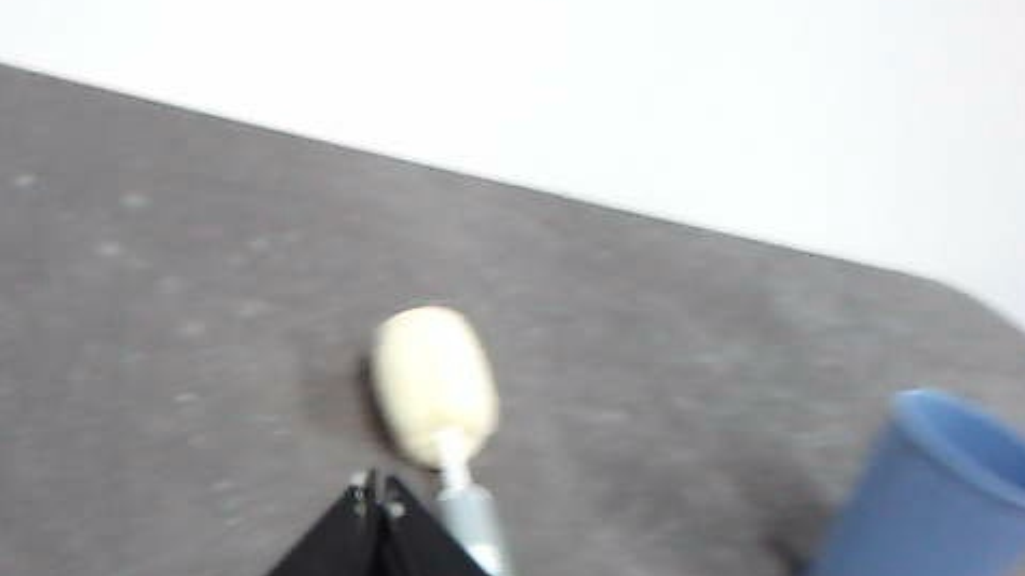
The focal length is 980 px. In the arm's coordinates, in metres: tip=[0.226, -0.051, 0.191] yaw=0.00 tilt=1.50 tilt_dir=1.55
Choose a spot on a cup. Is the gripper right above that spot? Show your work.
Cup: pixel (931, 523)
Spot straight below the gripper: below the picture
Offset right in the picture: about 0.280 m
Offset up in the picture: about 0.244 m
Picture right, in the arm's axes = (cos(yaw), sin(yaw)) = (cos(0.00), sin(0.00)) = (1.000, 0.000)
Picture up, in the arm's axes = (-sin(yaw), cos(yaw)) = (0.000, 1.000)
Move = offset right * picture right + offset up * picture up = 0.280 * (1.000, 0.000) + 0.244 * (0.000, 1.000) = (0.280, 0.244) m
Goal = tip + move = (0.226, -0.051) + (0.280, 0.244) = (0.506, 0.193) m
Distance to move = sqrt(0.280^2 + 0.244^2) = 0.371 m
Lined up (within 0.02 m)? 0.371 >= 0.02, so no
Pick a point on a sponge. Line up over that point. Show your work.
Sponge: pixel (434, 385)
Spot straight below the gripper: below the picture
Offset right in the picture: about 0.071 m
Offset up in the picture: about 0.298 m
Picture right, in the arm's axes = (cos(yaw), sin(yaw)) = (cos(0.00), sin(0.00)) = (1.000, 0.000)
Picture up, in the arm's axes = (-sin(yaw), cos(yaw)) = (0.000, 1.000)
Move = offset right * picture right + offset up * picture up = 0.071 * (1.000, 0.000) + 0.298 * (0.000, 1.000) = (0.071, 0.298) m
Goal = tip + move = (0.226, -0.051) + (0.071, 0.298) = (0.297, 0.247) m
Distance to move = sqrt(0.071^2 + 0.298^2) = 0.306 m
Lined up before the move (within 0.02 m)? 0.306 >= 0.02, so no
